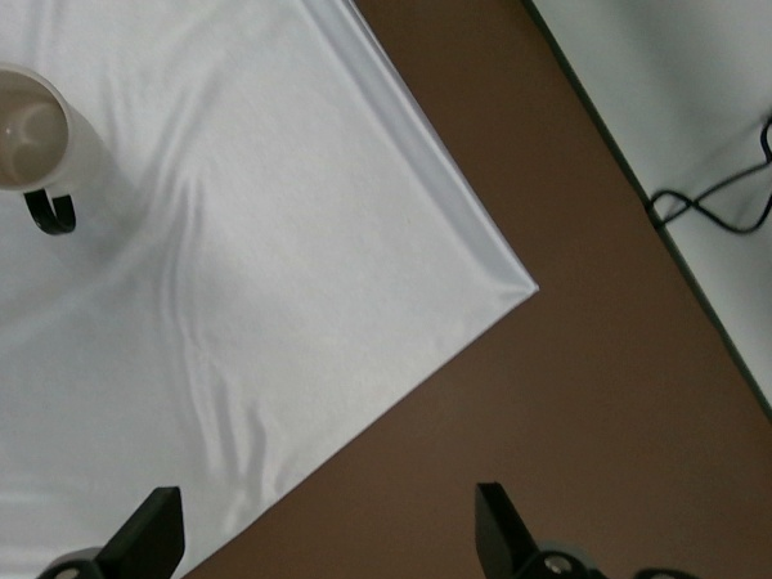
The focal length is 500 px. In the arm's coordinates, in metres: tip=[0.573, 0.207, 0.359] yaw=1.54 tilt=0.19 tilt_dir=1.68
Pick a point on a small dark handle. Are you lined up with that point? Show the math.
Small dark handle: pixel (49, 212)
Spot straight below the gripper: (284, 338)
Gap right in the image ≈ -0.187 m
Gap up in the image ≈ 0.119 m
Image right, in the arm's axes = (cos(yaw), sin(yaw)) = (cos(1.54), sin(1.54)) = (0.031, 1.000)
Image up, in the arm's axes = (-sin(yaw), cos(yaw)) = (-1.000, 0.031)
Move = gap right * image right + gap up * image up = -0.187 * (0.031, 1.000) + 0.119 * (-1.000, 0.031) = (-0.125, -0.183) m
Target = tip + move = (0.573, 0.207) + (-0.125, -0.183) = (0.448, 0.024) m
Length of the move = sqrt((-0.125)^2 + (-0.183)^2) = 0.222 m
Lined up (within 0.02 m)? 0.222 >= 0.02, so no
